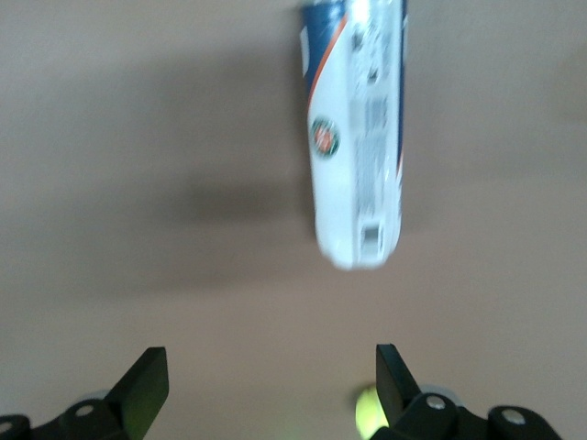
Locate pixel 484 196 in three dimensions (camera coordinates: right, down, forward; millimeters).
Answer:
(183, -24, 342)

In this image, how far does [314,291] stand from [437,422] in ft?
1.02

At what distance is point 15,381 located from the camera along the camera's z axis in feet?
1.66

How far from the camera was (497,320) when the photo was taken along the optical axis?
16.30 inches

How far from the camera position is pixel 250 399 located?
50.0 centimetres

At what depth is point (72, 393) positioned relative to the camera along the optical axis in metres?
0.51

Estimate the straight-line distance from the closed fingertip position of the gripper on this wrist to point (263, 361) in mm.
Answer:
326

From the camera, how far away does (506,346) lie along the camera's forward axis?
0.43 meters

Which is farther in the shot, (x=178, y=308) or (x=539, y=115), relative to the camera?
(x=178, y=308)

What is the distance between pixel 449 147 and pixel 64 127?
0.36m

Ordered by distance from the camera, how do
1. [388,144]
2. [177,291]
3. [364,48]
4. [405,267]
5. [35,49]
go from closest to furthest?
1. [364,48]
2. [388,144]
3. [35,49]
4. [405,267]
5. [177,291]

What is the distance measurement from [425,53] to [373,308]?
270 mm

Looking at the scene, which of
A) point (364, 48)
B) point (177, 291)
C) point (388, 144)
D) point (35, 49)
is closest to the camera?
point (364, 48)

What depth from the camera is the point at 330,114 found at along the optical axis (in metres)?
0.25

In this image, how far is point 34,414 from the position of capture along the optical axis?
0.54m

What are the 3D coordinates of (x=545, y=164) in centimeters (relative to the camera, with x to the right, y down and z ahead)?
(23.0, -5.3, 32.4)

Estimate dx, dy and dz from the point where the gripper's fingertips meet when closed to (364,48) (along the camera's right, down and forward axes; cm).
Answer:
(5.5, -17.1, 6.3)

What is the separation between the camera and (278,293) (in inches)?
16.09

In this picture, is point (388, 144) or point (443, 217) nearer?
point (388, 144)

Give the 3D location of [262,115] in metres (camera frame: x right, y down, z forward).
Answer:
(-0.029, -0.094, 0.315)

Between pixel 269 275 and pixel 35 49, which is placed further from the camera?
pixel 269 275

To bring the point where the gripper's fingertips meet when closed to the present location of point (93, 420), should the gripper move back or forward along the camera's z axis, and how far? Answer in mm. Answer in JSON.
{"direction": "back", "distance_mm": 65}

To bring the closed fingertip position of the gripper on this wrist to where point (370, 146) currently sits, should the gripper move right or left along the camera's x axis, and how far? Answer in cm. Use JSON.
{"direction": "right", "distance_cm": 6.5}

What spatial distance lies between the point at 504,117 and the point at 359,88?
155mm

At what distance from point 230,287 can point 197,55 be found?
0.24m

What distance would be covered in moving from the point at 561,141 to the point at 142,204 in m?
0.40

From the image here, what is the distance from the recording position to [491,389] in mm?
471
